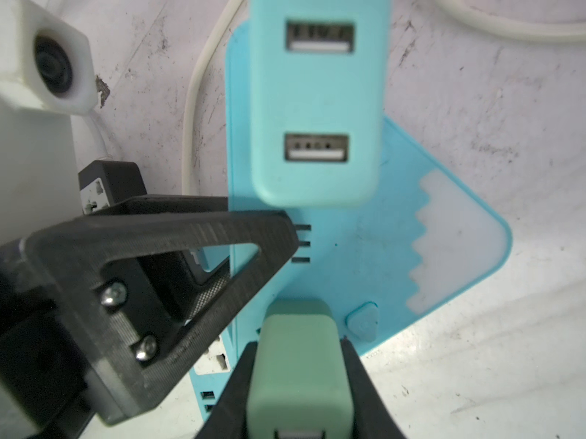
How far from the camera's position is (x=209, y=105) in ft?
0.64

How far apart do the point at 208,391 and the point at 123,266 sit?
0.485 ft

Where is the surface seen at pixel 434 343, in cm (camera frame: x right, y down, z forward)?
(8.8, 7.2, 15.5)

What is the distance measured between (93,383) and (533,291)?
203 millimetres

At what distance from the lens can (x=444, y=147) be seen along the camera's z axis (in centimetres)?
14.1

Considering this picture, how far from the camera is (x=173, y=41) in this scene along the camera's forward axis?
0.20 metres

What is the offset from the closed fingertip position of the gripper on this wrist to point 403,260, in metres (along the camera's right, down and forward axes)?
(0.045, -0.032, 0.005)

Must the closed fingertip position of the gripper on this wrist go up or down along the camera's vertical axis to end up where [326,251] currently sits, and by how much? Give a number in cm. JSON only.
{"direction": "up", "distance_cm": 3.6}

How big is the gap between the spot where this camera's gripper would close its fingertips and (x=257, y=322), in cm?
2.0

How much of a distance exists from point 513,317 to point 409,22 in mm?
168

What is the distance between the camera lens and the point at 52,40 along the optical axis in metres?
0.09

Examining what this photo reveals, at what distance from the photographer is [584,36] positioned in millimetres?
111

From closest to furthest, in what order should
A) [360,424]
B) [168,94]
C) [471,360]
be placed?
[360,424], [471,360], [168,94]

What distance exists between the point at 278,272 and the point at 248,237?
21 millimetres

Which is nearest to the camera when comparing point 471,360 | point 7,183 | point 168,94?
point 7,183

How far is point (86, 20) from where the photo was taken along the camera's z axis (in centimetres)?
23.3

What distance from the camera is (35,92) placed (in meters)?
0.08

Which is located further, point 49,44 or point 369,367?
point 369,367

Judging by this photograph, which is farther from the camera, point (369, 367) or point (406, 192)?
point (369, 367)

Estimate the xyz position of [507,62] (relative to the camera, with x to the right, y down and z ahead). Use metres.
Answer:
(0.112, -0.077, 0.126)

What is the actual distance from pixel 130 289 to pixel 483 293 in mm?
176

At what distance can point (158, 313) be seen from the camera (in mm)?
95

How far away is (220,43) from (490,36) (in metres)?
0.17

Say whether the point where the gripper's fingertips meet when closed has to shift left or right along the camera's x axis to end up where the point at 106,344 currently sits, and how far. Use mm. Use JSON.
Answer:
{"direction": "left", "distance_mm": 59}

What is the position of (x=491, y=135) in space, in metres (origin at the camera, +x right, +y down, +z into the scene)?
(0.108, -0.043, 0.132)

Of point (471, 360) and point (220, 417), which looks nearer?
point (220, 417)

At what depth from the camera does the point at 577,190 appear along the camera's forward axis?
0.12 metres
